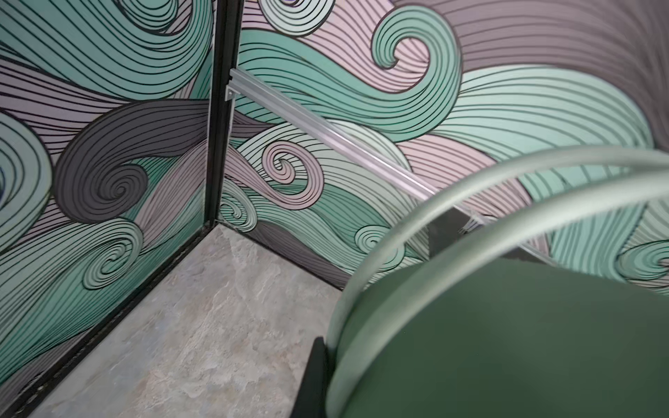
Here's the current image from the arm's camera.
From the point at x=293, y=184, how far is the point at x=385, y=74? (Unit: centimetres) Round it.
Roughly 30 centimetres
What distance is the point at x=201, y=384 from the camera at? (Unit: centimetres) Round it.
Roughly 45 centimetres
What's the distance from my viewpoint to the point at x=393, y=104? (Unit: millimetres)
Roughly 416 millimetres
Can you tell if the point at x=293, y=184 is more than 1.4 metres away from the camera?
No
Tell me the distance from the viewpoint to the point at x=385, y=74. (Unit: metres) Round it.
Roughly 0.39 metres
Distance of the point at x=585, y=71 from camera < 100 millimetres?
No
